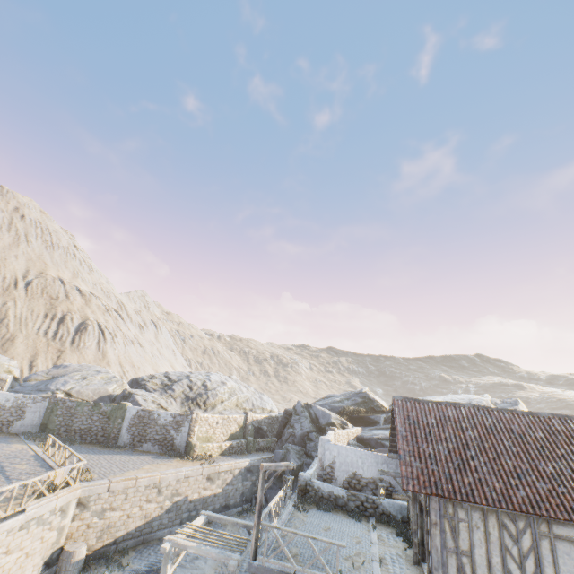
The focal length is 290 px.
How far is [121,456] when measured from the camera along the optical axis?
2031cm

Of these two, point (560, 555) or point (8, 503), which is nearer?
point (560, 555)

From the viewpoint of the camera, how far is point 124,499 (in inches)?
625

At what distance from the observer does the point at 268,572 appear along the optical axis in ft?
32.2

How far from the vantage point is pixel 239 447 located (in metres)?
25.4

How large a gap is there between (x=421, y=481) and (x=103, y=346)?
189 ft

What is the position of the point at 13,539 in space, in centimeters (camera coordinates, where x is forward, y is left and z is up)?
(1120, 1070, -986)

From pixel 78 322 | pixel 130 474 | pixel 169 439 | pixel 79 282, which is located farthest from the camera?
pixel 79 282

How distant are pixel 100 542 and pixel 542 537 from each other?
760 inches

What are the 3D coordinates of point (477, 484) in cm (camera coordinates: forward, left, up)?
(995, -661, -686)

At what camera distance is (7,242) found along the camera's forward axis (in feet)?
203

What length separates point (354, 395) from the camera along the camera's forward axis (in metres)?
33.0

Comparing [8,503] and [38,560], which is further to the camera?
[38,560]

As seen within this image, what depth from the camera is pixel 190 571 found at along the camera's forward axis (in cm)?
1436

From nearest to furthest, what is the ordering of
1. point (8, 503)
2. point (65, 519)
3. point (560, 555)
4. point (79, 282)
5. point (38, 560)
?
point (560, 555), point (8, 503), point (38, 560), point (65, 519), point (79, 282)

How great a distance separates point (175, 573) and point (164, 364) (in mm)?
66774

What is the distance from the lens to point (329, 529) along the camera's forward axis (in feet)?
43.0

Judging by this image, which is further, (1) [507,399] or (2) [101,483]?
(1) [507,399]

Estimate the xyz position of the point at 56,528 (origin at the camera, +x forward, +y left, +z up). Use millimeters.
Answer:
(13180, 10606, -11100)

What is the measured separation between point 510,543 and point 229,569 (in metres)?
9.43

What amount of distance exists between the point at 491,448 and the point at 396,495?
433 centimetres

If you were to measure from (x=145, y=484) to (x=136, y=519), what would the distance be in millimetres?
1714

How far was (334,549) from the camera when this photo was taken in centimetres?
1149
